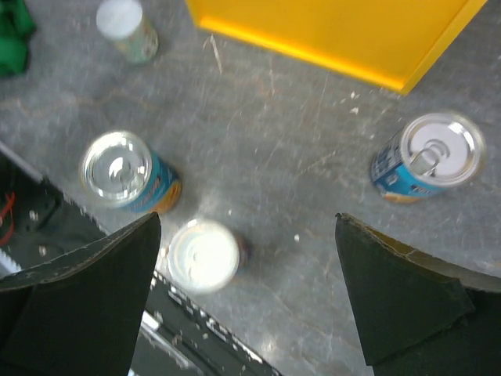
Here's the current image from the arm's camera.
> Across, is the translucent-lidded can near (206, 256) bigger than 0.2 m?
no
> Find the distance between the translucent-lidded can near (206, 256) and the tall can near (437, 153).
0.255 m
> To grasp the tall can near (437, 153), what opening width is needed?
0.079 m
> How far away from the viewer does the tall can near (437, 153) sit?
0.312 m
